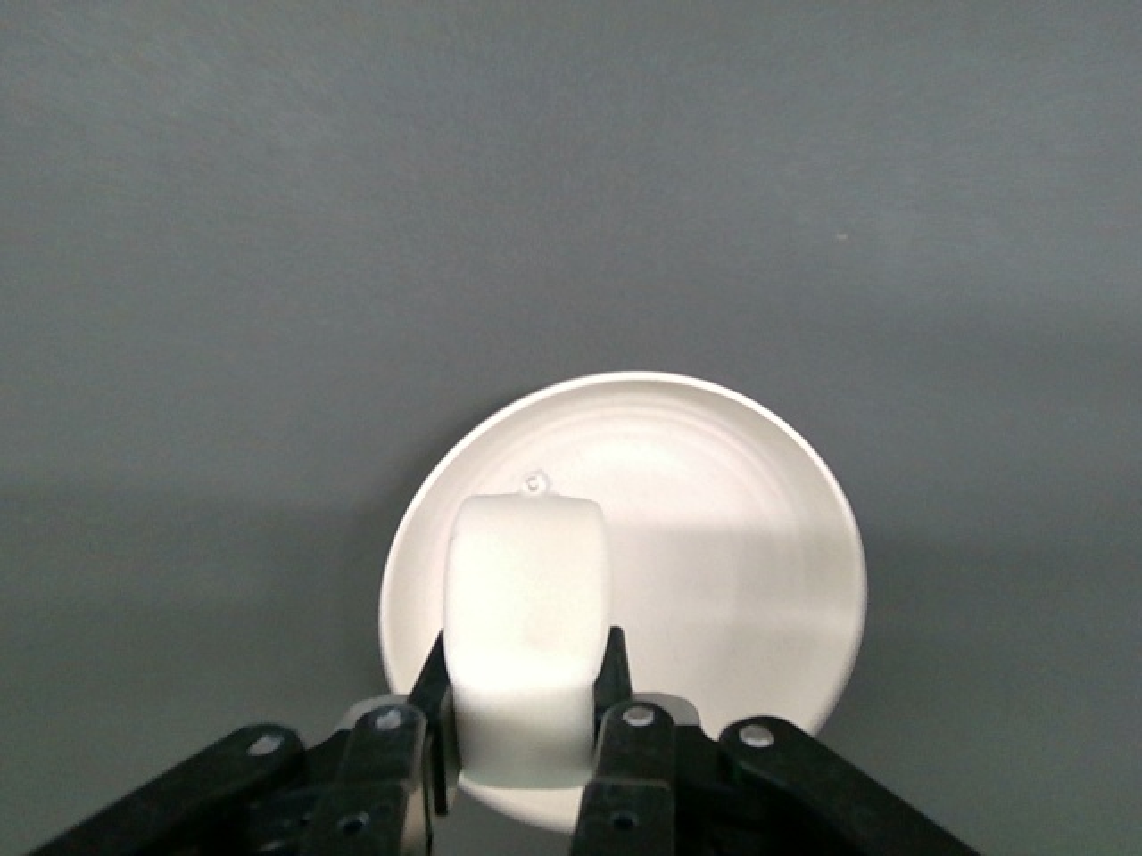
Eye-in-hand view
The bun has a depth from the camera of 5.3 inches.
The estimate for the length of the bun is 2.3 inches.
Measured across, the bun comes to 1.3 inches.
